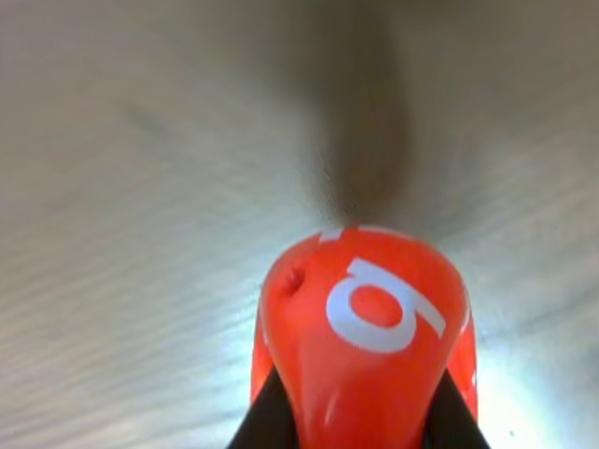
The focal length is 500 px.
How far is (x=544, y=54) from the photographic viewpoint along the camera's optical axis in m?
0.141

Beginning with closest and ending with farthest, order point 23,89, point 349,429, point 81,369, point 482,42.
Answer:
point 349,429 → point 482,42 → point 23,89 → point 81,369

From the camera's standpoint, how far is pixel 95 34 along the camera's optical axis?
0.163m

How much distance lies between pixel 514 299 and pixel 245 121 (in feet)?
0.349

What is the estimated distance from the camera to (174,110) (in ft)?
0.543

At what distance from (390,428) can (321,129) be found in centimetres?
10.9

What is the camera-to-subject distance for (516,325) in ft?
0.541

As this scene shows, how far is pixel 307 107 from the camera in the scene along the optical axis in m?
0.158

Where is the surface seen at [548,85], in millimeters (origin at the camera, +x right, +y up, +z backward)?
(75, 42, -143)

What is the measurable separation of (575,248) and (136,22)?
157 millimetres

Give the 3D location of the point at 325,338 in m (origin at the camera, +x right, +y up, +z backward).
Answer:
(0.004, -0.017, -0.077)

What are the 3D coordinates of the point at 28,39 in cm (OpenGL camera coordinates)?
(-8.6, 5.9, -16.8)

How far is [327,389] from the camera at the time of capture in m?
0.070

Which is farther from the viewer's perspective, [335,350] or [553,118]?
[553,118]

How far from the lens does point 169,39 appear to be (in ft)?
0.524

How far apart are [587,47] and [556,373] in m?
0.109

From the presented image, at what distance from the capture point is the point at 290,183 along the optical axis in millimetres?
165

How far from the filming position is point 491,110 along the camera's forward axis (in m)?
0.148

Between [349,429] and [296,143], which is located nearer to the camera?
[349,429]

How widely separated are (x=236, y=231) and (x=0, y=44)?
3.77 inches

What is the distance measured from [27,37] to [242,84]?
7.1cm

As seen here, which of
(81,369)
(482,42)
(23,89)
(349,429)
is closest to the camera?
(349,429)

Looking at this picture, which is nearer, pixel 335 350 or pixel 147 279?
pixel 335 350
